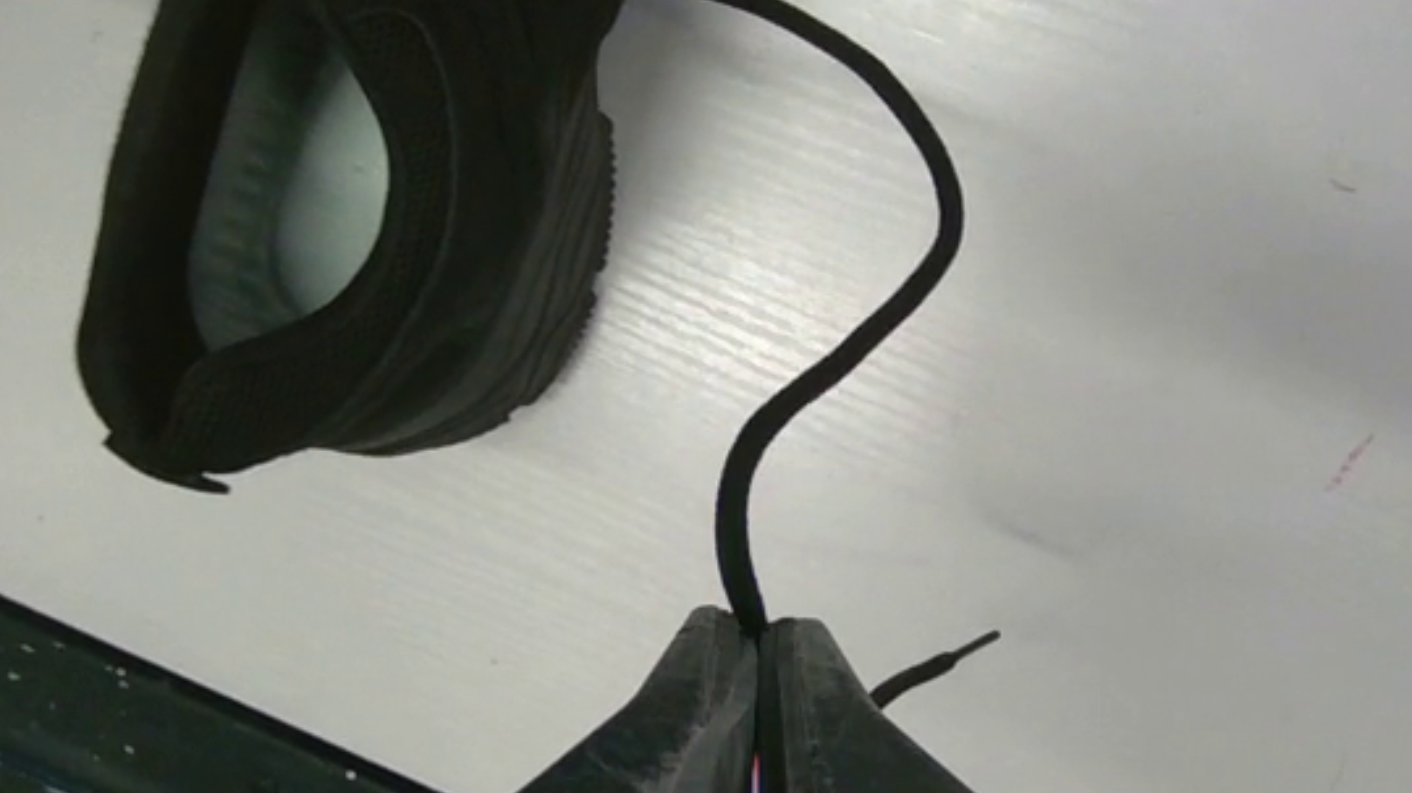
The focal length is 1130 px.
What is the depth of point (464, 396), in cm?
27.4
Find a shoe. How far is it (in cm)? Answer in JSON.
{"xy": [242, 378], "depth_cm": 21.3}
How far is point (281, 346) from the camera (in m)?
0.216
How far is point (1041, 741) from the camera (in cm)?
32.6
